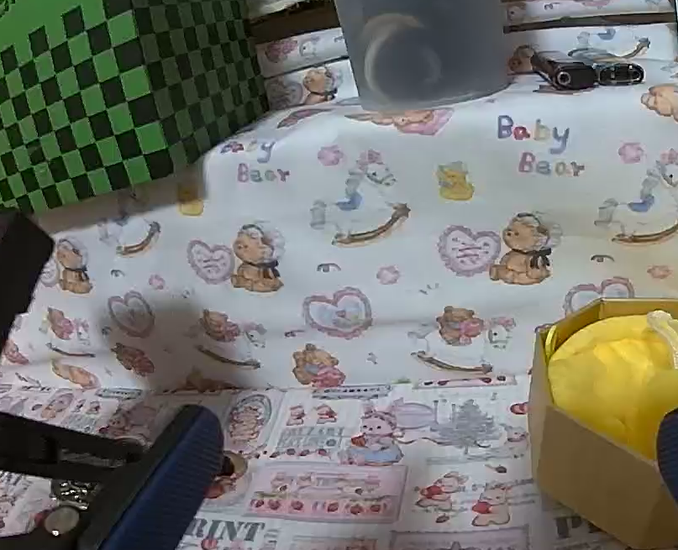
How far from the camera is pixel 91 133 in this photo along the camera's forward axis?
8.79 inches

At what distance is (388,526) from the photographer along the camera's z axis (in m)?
0.191

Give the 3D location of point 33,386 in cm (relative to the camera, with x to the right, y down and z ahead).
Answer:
(-26.2, 9.2, 37.2)

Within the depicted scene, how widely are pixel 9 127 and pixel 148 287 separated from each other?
123 mm

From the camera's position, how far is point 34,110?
8.78 inches

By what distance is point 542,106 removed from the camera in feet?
0.631

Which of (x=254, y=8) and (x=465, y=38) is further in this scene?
(x=254, y=8)

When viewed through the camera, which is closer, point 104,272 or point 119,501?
point 119,501

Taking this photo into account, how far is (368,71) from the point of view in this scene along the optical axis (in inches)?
8.99

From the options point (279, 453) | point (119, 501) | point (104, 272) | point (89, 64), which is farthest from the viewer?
point (104, 272)

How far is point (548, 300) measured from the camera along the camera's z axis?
23.3cm

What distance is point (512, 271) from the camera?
231 mm

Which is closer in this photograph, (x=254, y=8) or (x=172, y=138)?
(x=172, y=138)

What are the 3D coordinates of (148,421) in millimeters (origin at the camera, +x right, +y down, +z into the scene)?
(-122, 90, 297)

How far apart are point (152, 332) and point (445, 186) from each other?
0.194 metres

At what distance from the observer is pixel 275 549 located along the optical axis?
191 millimetres

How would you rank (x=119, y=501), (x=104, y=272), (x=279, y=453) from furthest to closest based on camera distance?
(x=104, y=272)
(x=279, y=453)
(x=119, y=501)

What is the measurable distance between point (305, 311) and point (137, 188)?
11.1 centimetres

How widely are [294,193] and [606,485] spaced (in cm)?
17.9

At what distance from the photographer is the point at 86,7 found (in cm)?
19.2

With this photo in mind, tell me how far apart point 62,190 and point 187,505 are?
212 mm

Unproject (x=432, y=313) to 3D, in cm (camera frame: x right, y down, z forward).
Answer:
(4.6, 1.9, 25.0)
